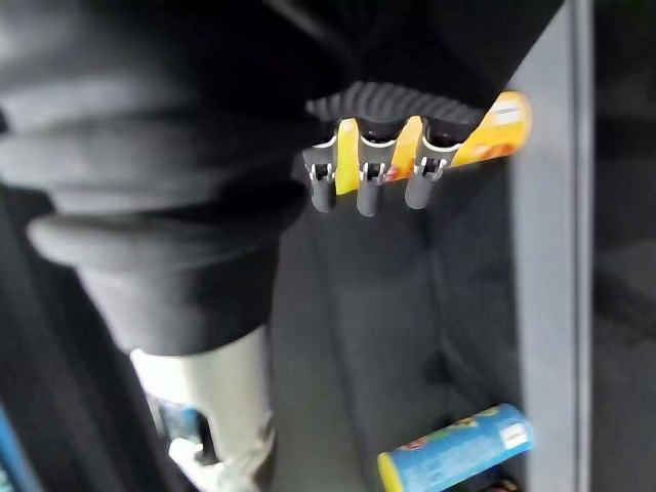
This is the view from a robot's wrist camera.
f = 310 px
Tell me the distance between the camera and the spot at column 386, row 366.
60.1 cm
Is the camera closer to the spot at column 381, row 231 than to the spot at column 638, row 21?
No
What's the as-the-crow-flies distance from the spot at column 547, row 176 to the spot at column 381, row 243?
27.3 cm
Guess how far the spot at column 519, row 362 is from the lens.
40.1 cm
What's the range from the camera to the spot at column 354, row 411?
61.3 cm
